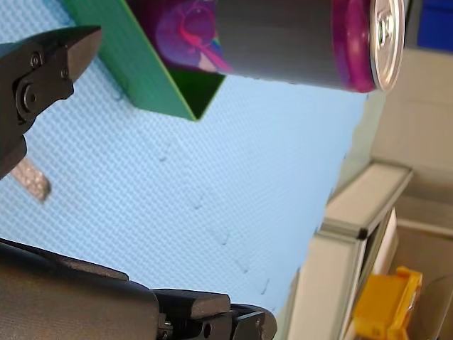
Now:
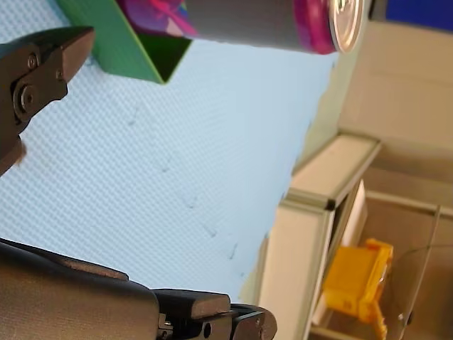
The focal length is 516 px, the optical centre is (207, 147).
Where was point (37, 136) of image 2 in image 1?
[62, 173]
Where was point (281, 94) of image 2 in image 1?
[317, 127]
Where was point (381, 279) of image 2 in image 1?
[410, 307]
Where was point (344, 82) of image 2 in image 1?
[377, 110]
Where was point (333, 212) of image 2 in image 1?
[364, 241]
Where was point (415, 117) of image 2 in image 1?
[446, 145]
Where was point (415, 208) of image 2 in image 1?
[444, 236]
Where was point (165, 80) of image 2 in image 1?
[197, 117]
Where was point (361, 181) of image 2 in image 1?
[393, 209]
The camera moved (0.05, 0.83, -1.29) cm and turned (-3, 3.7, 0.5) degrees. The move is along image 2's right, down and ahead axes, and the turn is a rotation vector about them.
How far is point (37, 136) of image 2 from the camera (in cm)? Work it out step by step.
Match in image 1: (62, 173)
Lens distortion: too large to triangulate
Depth ≈ 30.4 cm
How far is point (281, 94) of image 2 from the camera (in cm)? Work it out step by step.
Match in image 1: (317, 127)
Lens distortion: small
Without the rotation = (317, 127) rotated by (3, -3.7, -0.5) degrees = (283, 99)
Shift in y = 99 − 94 = 5 px, too small to triangulate
Depth ≈ 60.9 cm
